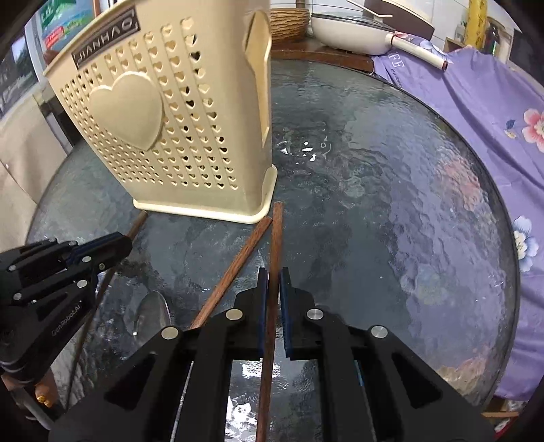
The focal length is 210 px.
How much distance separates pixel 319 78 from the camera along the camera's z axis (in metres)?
0.320

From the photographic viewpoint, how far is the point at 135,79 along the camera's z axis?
61mm

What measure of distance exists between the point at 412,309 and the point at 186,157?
0.176 meters

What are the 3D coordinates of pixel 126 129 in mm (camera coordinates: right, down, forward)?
(-81, -50, 88)

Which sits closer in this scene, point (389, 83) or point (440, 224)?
point (440, 224)

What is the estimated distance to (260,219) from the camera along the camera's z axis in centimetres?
15.3

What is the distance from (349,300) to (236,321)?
80 millimetres

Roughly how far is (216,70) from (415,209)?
0.181m

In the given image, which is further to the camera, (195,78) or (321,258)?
(321,258)

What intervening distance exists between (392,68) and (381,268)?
0.635 m

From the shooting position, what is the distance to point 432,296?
0.371 feet

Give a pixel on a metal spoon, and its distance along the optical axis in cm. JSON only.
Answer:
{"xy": [151, 312], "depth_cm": 12.1}

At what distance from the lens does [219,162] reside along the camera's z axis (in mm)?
106

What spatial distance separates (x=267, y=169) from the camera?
0.158 metres

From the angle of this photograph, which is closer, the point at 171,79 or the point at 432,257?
the point at 171,79

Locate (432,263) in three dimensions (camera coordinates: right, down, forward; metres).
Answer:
(0.127, 0.035, 0.127)

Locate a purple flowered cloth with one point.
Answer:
[476, 101]

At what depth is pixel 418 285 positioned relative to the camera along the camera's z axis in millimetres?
120

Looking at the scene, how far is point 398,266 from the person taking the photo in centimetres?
13.0

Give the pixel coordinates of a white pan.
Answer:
[353, 30]
